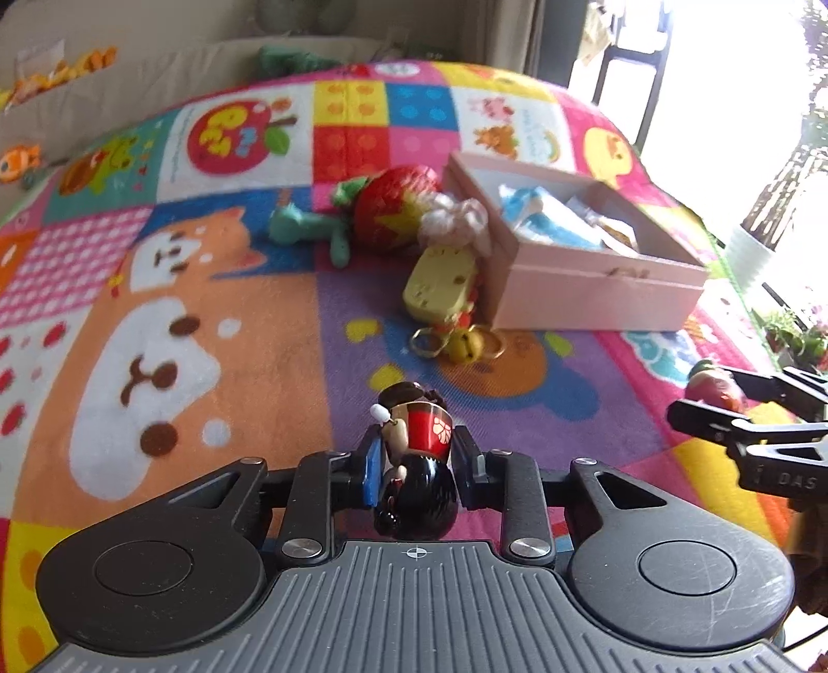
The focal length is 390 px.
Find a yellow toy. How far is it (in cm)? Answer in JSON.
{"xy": [440, 282], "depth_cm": 24.9}
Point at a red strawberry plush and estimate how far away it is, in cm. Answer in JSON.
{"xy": [399, 207], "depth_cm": 27.3}
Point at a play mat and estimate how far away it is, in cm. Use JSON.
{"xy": [207, 290], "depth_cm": 25.3}
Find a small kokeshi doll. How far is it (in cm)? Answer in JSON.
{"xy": [419, 466], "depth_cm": 11.2}
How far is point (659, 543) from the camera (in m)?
0.055
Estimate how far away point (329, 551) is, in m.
0.061
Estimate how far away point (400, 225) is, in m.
0.280
